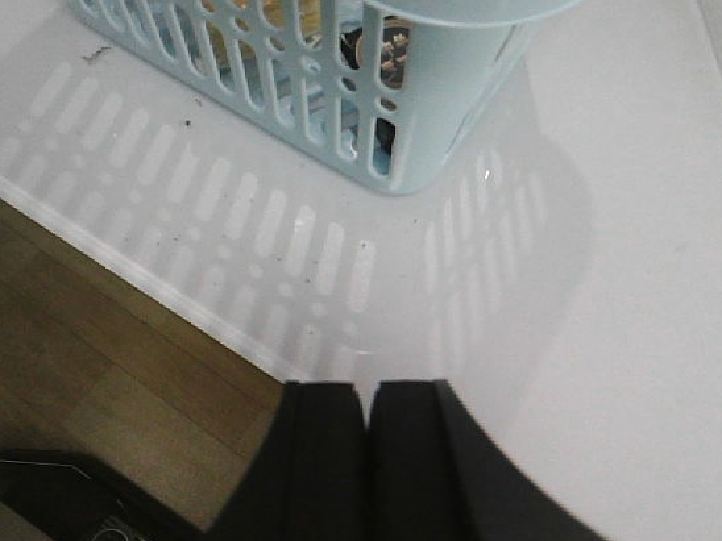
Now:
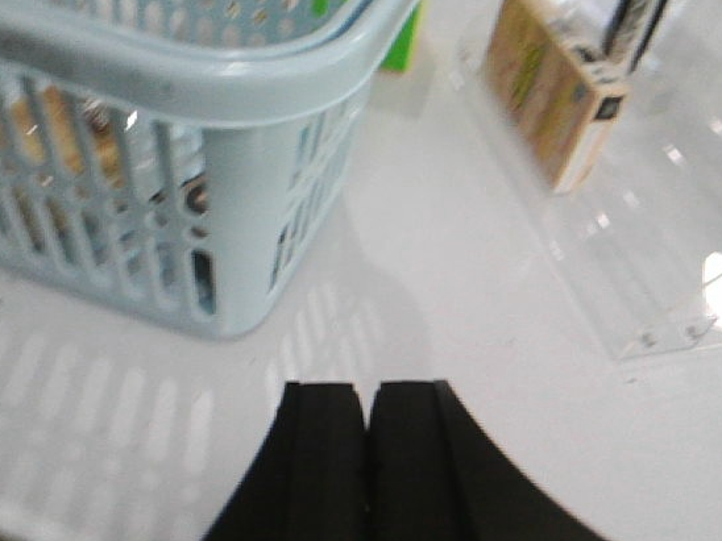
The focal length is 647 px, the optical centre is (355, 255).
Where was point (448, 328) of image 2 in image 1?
[615, 219]
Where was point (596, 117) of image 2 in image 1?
out of view
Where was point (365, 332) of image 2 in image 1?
[527, 209]
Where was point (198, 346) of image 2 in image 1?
[365, 196]
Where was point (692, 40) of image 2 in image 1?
out of view
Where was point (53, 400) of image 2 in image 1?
[237, 225]
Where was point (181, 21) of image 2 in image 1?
out of view
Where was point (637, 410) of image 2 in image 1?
out of view
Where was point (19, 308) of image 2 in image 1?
[210, 132]
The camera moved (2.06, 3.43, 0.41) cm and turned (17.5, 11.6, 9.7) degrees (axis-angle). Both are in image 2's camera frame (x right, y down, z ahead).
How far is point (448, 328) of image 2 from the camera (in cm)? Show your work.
Same point in image 1: (615, 219)
Lens distortion: small
Corrected for the turn = (615, 219) rotated by (-17.5, -11.6, -9.7) degrees = (483, 384)
Parallax in y = 384 - 328 = 56 px
Pixels from centre = 384 - 255 = 129 px
Depth = (focal length * move down - pixels from centre * move ahead) / parallax = (647 * 3.43 - 129 * 0.41) / 56 = (2219.21 - 52.89) / 56 = 2166.32 / 56 = 38.7 cm
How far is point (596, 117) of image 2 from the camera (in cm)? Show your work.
Same point in image 1: out of view, so can't triangulate
Estimated depth: about 42.6 cm
